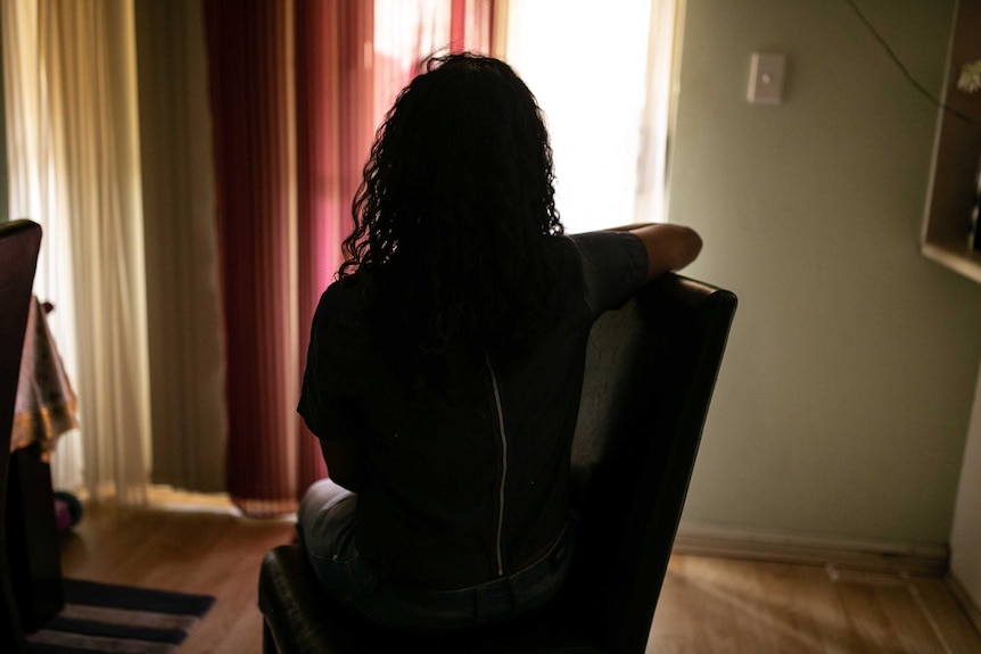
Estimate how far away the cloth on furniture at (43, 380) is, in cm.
191.8
